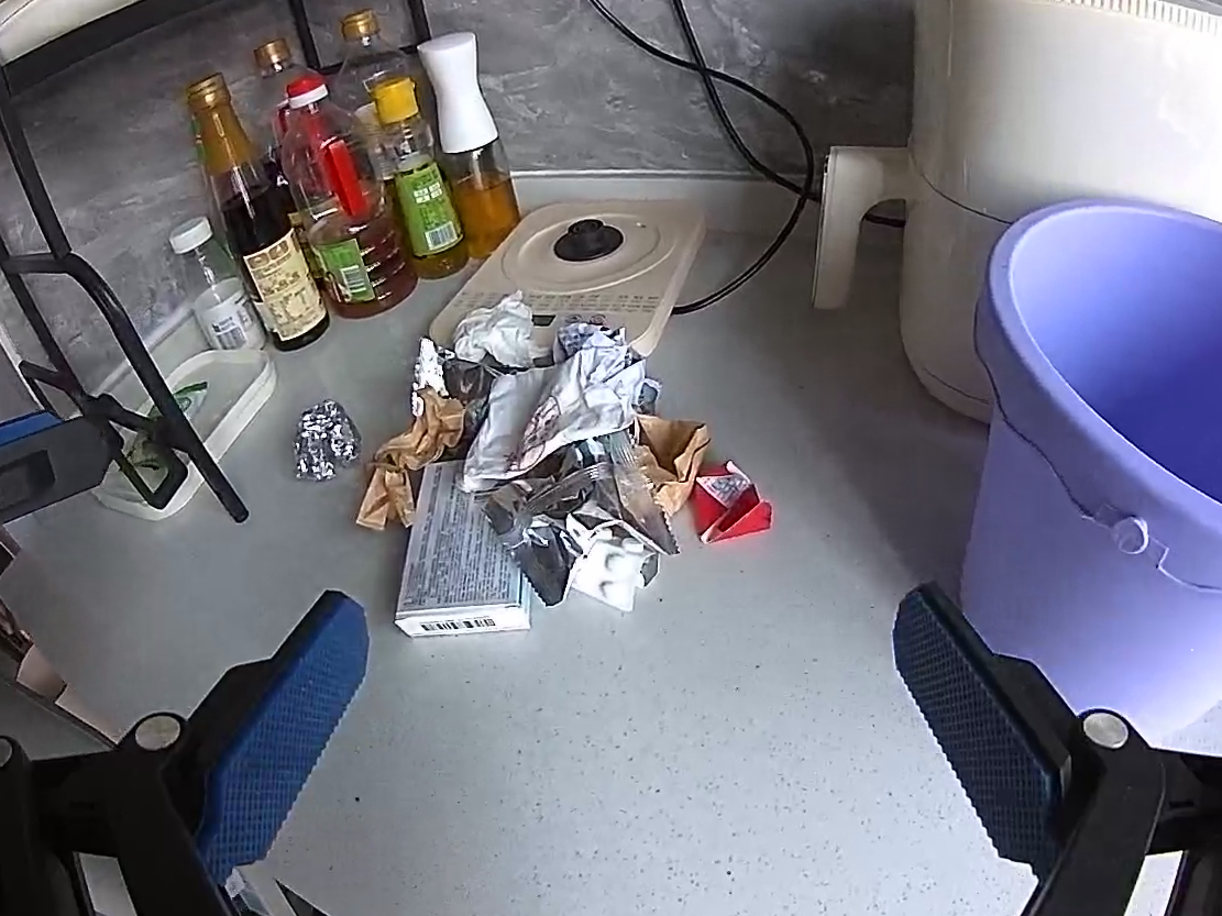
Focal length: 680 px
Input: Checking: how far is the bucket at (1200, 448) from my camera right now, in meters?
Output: In camera coordinates, the bucket at (1200, 448) has a depth of 0.239 meters.
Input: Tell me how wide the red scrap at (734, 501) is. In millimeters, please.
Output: The red scrap at (734, 501) has a width of 36 millimeters.
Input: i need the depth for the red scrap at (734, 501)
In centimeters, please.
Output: In camera coordinates, the red scrap at (734, 501) has a depth of 34.7 centimeters.
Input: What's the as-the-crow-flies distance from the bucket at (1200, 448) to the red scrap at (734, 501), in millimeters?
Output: distance from the bucket at (1200, 448) to the red scrap at (734, 501) is roughly 248 millimeters
